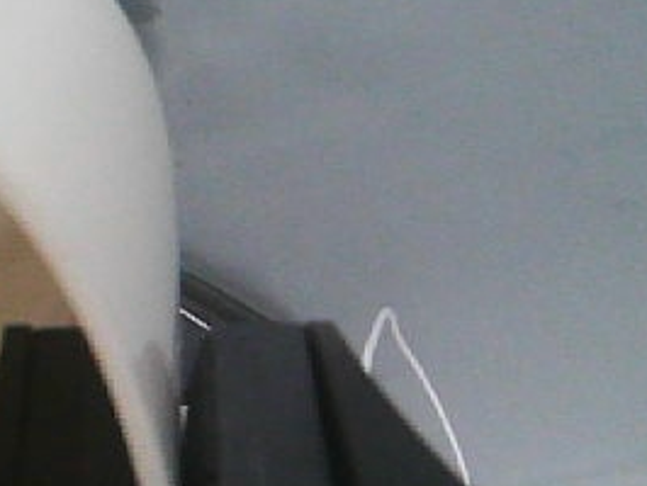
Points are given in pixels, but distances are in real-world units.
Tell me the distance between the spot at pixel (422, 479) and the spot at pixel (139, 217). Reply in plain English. Somewhere around 4.3 cm.
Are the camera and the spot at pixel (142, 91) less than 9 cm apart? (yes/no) no
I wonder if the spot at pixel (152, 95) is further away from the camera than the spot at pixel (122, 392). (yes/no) yes
